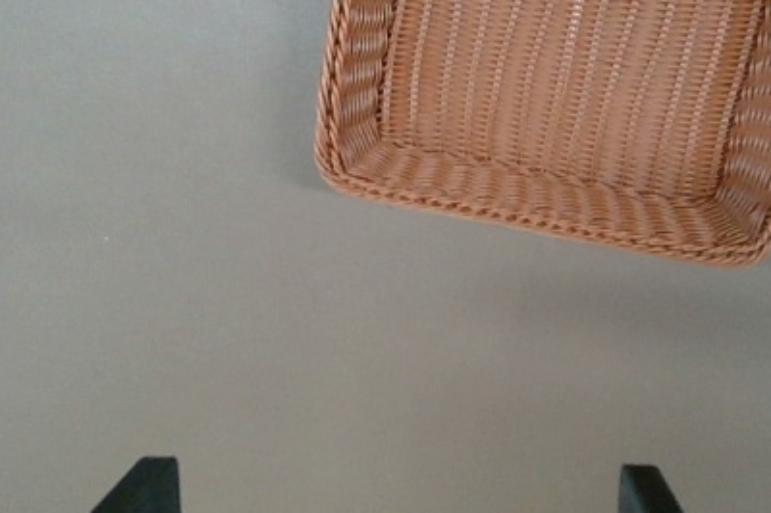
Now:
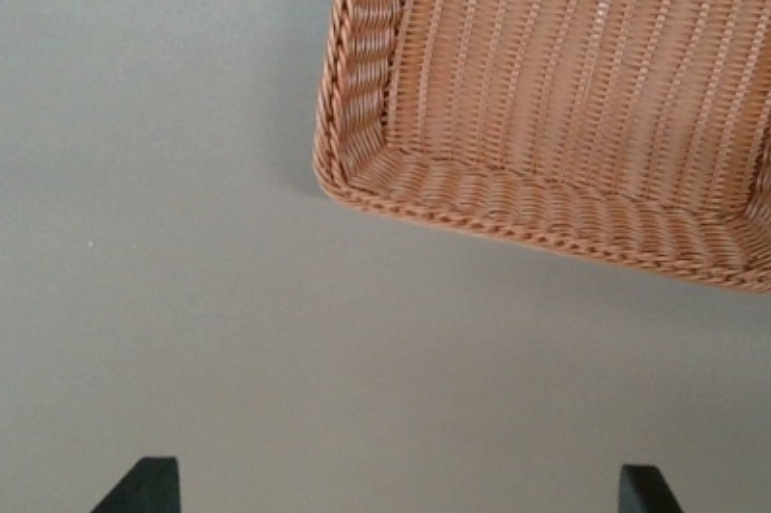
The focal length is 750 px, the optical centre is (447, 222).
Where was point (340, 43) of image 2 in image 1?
[337, 43]
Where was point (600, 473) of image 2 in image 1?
[588, 448]
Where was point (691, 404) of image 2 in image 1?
[671, 379]
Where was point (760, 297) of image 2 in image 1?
[730, 275]
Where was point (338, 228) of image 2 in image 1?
[337, 218]
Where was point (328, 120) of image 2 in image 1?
[327, 113]
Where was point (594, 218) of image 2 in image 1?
[574, 202]
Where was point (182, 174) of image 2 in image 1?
[192, 170]
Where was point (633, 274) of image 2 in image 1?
[611, 254]
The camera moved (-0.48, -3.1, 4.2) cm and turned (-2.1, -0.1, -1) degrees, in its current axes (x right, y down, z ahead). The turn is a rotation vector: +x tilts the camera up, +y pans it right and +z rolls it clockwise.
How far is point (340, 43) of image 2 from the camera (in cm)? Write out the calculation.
Match in image 1: (337, 43)
Lens distortion: small
Without the rotation = (337, 43) rotated by (2.1, 0.1, 1) degrees = (341, 12)
Parallax in y = 12 - 43 = -31 px
Pixels from centre = 12 - 222 = -210 px
Depth = (focal length · move down - pixels from centre · move ahead) / parallax = (750 · (-3.1) - (-210) · 4.2) / (-31) = (-2325 - (-882)) / (-31) = -1443 / (-31) = 46.5 cm
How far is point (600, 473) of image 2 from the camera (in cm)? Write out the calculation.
Match in image 1: (588, 448)
Lens distortion: small
Without the rotation = (588, 448) rotated by (2.1, 0.1, 1) degrees = (584, 421)
Parallax in y = 421 - 473 = -52 px
Pixels from centre = 421 - 222 = 199 px
Depth = (focal length · move down - pixels from centre · move ahead) / parallax = (750 · (-3.1) - 199 · 4.2) / (-52) = (-2325 - 835.8) / (-52) = -3160.8 / (-52) = 60.8 cm
